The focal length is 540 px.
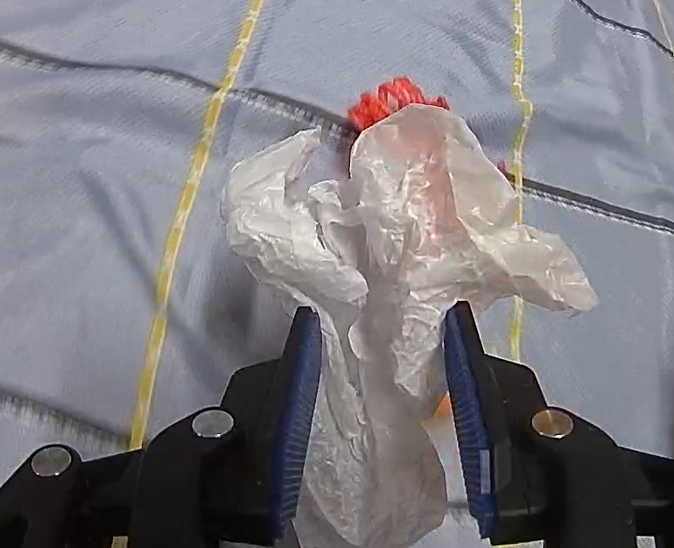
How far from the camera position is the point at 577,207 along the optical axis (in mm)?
271

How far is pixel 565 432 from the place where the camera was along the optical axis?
0.073m

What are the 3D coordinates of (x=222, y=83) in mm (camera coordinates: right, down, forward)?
(-55, -87, 238)

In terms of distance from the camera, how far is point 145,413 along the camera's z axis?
0.644 feet

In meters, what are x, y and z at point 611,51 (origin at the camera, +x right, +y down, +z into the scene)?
(0.190, -0.150, 0.316)

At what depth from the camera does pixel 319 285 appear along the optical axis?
0.122 meters

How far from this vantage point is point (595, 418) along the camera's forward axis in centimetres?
24.0

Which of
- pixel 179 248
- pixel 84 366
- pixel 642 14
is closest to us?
pixel 84 366

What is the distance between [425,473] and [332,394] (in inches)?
1.14

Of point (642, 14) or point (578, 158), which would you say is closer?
point (578, 158)

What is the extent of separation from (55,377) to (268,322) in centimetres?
9.0

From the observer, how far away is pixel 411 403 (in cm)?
12.2

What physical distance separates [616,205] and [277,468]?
27.6 cm

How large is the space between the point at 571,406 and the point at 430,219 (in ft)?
0.556

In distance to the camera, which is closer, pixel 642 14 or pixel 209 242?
pixel 209 242

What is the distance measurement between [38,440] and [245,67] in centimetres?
19.2

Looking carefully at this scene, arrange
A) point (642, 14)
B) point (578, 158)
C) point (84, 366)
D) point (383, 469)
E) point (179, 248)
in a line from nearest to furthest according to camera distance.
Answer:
1. point (383, 469)
2. point (84, 366)
3. point (179, 248)
4. point (578, 158)
5. point (642, 14)

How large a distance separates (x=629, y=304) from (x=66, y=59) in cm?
31.6

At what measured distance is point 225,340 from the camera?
0.211m

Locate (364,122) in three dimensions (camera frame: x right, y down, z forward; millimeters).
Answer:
(11, -62, 214)

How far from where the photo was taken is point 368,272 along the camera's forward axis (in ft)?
0.400

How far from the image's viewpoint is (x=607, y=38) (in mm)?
318

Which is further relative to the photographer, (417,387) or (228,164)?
(228,164)
